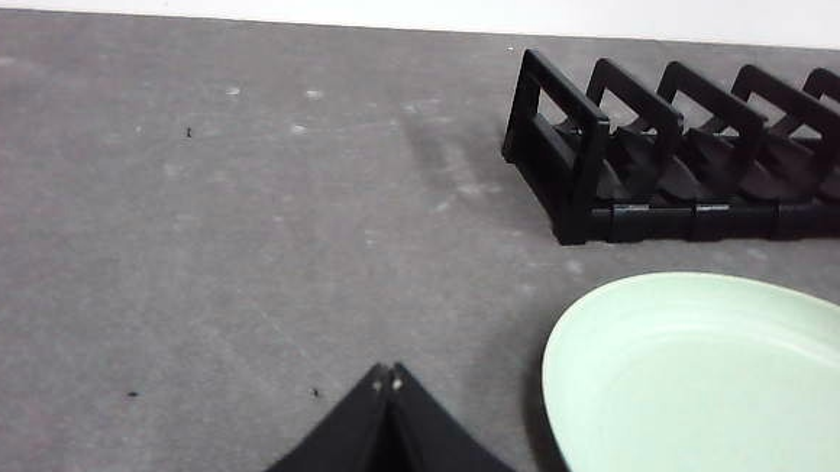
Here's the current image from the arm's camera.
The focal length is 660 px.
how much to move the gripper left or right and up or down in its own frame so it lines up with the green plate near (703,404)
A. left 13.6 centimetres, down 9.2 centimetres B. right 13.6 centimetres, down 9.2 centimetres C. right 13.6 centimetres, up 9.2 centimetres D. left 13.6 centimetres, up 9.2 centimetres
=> B
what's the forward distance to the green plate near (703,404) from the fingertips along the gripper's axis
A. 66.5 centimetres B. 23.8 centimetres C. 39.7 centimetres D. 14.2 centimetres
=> D
